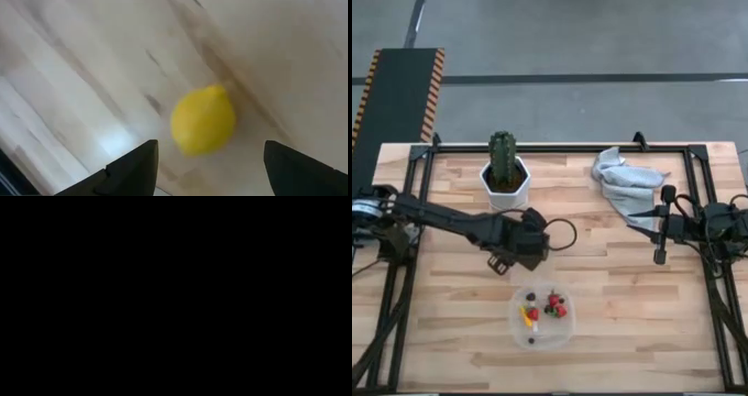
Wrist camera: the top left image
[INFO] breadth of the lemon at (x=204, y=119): 4.8 cm
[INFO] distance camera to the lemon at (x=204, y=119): 15.4 cm
